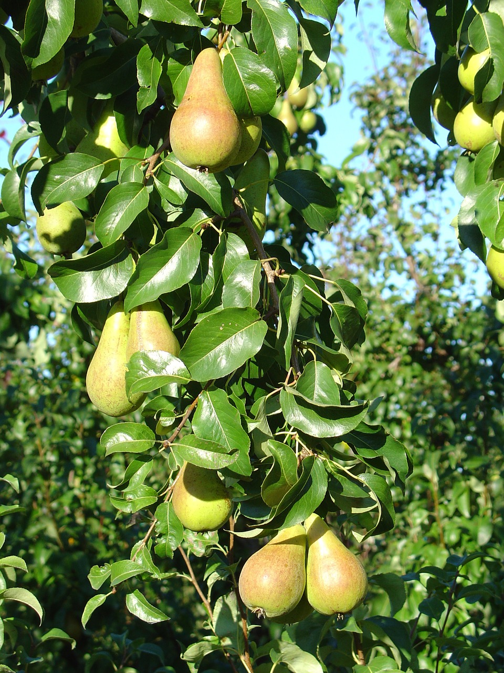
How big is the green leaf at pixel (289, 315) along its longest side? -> Roughly 9 cm.
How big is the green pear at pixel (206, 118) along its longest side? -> Roughly 11 cm.
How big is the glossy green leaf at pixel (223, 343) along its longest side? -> Roughly 8 cm.
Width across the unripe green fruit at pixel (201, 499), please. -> Somewhere near 5 cm.
